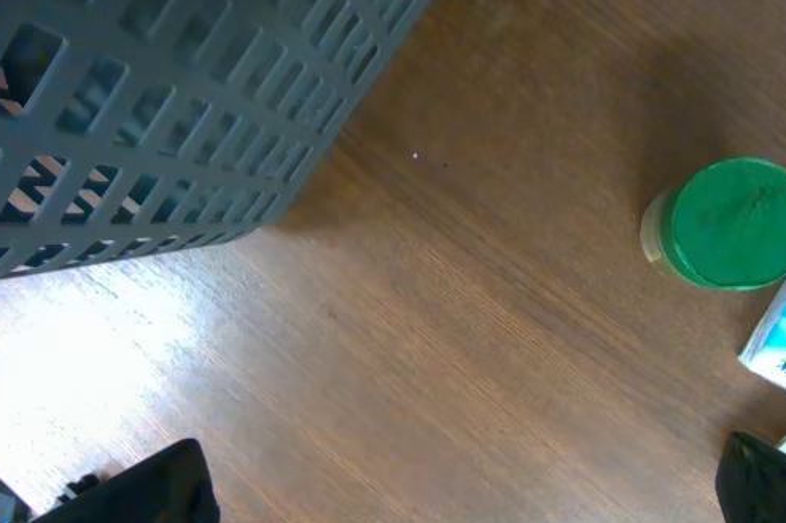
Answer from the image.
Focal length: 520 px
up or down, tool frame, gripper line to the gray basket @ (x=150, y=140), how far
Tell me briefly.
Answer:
Just 1.4 in up.
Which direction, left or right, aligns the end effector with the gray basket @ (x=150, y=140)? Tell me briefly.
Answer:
It's left for the gray basket @ (x=150, y=140).
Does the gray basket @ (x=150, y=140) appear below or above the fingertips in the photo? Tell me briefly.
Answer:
In the photo, the gray basket @ (x=150, y=140) is above the fingertips.
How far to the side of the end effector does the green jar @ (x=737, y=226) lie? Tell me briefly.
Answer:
5.2 in to the right.
